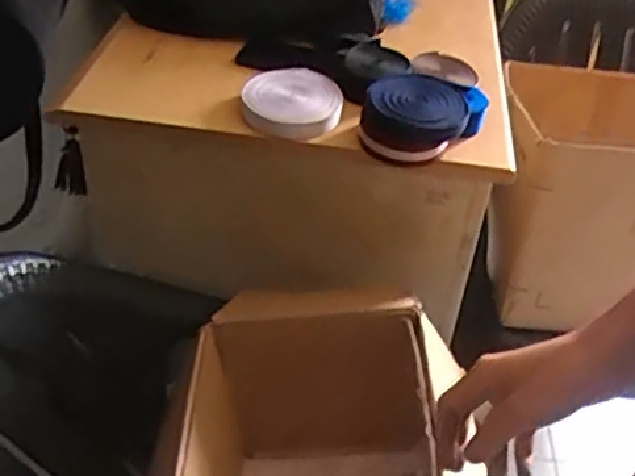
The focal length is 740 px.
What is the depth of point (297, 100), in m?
0.943
